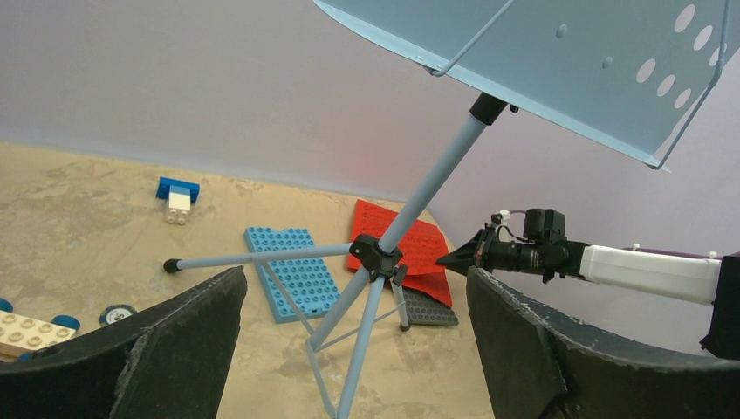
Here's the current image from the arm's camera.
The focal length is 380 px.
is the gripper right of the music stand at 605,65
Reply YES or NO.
NO
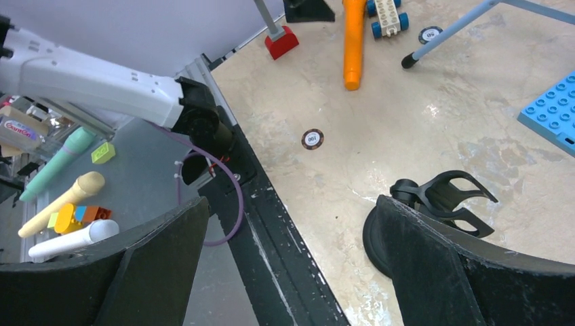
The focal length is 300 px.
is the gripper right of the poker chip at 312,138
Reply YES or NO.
NO
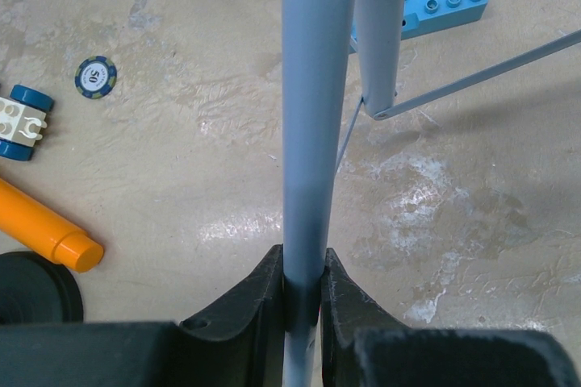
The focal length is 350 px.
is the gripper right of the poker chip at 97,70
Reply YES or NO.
YES
